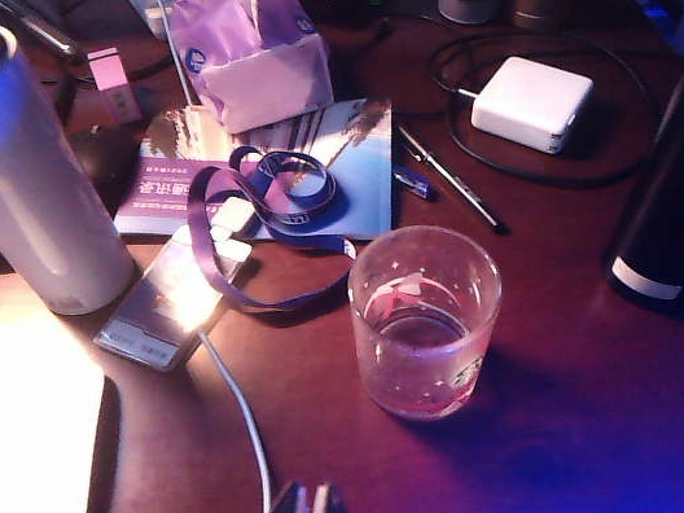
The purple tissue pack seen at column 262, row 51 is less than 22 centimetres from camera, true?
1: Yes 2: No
2
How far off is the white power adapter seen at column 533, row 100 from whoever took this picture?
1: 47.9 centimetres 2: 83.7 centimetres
1
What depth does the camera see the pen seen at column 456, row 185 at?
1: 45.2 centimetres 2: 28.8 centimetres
1
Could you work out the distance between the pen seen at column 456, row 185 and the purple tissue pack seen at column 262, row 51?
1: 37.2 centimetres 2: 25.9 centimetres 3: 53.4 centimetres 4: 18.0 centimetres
4
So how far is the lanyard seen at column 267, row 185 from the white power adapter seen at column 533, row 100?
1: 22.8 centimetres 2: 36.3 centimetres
1
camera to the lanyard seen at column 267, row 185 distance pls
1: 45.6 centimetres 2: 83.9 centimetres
1
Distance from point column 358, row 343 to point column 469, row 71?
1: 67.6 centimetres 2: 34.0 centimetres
2
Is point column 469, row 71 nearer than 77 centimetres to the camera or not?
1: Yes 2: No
1
